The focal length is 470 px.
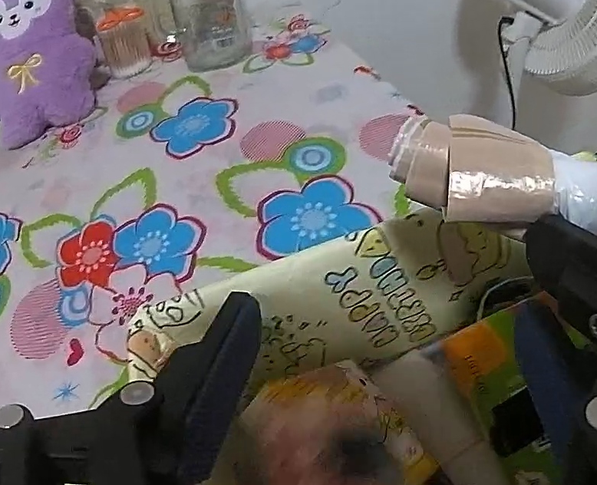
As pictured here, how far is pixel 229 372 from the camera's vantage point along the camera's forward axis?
0.317 feet

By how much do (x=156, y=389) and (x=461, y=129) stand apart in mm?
90

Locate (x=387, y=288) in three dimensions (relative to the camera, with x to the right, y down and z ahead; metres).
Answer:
(0.033, 0.017, 0.175)

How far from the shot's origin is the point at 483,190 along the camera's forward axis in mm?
102

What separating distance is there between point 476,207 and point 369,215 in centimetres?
19.8

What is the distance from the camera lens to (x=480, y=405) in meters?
0.14

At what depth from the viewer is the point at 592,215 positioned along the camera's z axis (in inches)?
3.75

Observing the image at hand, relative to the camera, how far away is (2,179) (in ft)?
1.35

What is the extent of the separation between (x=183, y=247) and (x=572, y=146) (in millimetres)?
1118

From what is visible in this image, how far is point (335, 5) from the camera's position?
24.22 inches

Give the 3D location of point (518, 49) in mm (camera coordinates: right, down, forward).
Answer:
(310, -274, 583)

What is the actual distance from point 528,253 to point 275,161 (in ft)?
0.87

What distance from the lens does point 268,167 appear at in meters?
0.35

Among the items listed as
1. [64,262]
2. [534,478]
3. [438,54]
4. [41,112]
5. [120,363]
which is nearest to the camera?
[534,478]

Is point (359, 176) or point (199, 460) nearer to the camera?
point (199, 460)

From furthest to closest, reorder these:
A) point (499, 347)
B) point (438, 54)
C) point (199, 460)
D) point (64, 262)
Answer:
point (438, 54)
point (64, 262)
point (499, 347)
point (199, 460)

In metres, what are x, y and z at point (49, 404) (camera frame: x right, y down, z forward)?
(-0.152, 0.100, 0.245)

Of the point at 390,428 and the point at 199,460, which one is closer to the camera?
the point at 199,460

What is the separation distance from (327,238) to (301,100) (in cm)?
16.6

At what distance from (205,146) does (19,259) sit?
182mm

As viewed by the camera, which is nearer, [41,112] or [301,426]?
[301,426]

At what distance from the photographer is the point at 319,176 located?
1.097 feet

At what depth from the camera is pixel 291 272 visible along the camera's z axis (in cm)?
15.8
